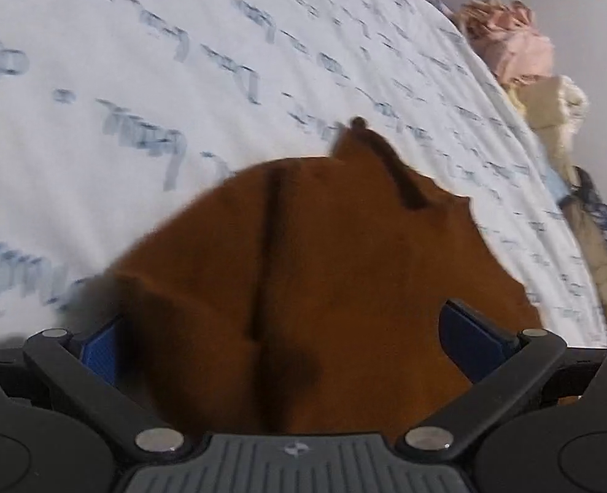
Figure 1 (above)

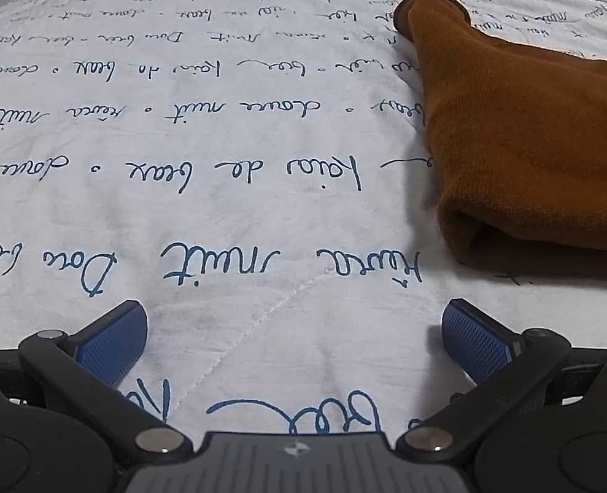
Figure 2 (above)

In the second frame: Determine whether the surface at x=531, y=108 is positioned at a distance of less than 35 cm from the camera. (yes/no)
Yes.

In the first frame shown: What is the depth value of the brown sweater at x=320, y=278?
18.1 cm.

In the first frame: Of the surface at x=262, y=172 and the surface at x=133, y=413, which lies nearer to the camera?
The surface at x=133, y=413.

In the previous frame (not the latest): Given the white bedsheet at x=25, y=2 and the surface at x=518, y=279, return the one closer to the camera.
The white bedsheet at x=25, y=2.

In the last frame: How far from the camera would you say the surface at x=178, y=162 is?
22.6 cm.

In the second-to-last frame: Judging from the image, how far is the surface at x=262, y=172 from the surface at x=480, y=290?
20.3 cm.

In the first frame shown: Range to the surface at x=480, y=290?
32.3 cm.

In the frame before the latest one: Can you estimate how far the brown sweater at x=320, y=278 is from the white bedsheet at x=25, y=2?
15.8 cm.

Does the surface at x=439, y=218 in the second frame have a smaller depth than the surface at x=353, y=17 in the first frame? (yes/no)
Yes.

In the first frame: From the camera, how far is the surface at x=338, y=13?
37.4 cm.

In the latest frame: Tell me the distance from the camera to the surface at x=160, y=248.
18.0 cm.

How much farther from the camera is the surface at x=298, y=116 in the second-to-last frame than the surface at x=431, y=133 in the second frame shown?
4.6 cm.

